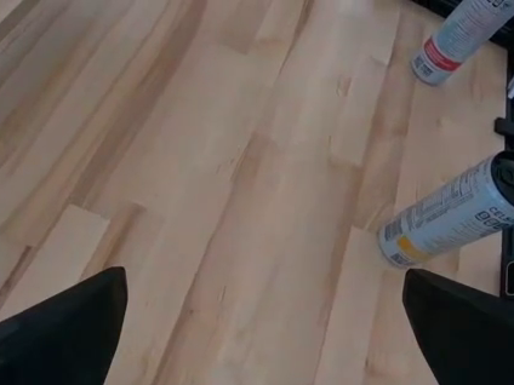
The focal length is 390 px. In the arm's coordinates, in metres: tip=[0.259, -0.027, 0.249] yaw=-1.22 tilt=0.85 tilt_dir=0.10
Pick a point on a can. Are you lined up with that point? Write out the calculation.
Can: at (498, 193)
Going straight down, the gripper lands at: (169, 377)
Gap right in the picture ≈ 0.218 m
Gap up in the picture ≈ 0.119 m
Picture right, in the arm's axes = (cos(yaw), sin(yaw)) = (cos(-1.22), sin(-1.22)) = (0.344, -0.939)
Picture up, in the arm's axes = (-sin(yaw), cos(yaw)) = (0.939, 0.344)
Move = gap right × picture right + gap up × picture up = 0.218 × (0.344, -0.939) + 0.119 × (0.939, 0.344) = (0.187, -0.164) m
New position = tip + move = (0.259, -0.027) + (0.187, -0.164) = (0.446, -0.191) m
Distance to move = √(0.187² + (-0.164)²) = 0.249 m
Lined up (within 0.02 m)? 0.249 ≥ 0.02, so no
